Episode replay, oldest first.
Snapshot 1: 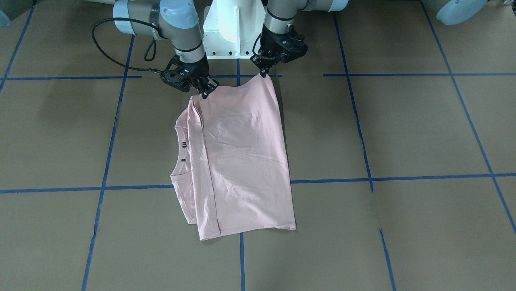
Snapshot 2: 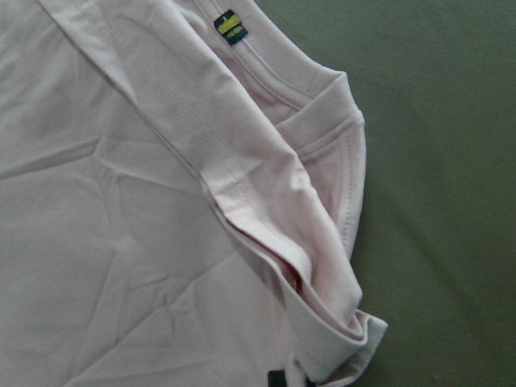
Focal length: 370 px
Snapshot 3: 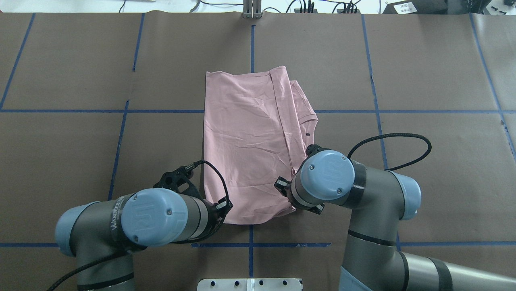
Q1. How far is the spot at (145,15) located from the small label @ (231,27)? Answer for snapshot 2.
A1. about 44 millimeters

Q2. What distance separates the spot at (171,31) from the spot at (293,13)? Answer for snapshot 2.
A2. about 63 millimeters

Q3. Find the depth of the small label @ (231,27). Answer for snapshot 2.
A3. about 193 millimeters

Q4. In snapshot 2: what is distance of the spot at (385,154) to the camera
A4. about 189 millimeters

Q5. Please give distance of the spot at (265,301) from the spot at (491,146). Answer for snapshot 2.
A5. about 137 millimeters

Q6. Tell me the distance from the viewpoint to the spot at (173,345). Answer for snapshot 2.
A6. about 195 millimeters

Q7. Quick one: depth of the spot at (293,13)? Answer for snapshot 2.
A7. about 192 millimeters

